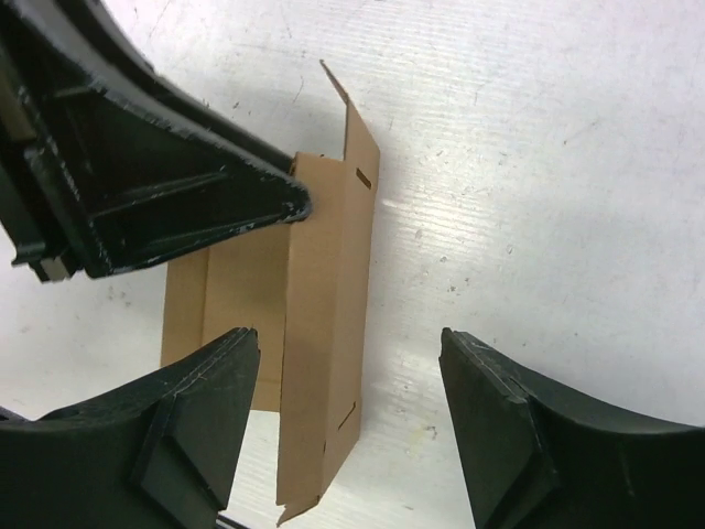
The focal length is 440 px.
- depth at the brown cardboard paper box at (306, 261): 187 mm.
- the brown cardboard paper box at (306, 261) lateral offset: Left 16 mm.
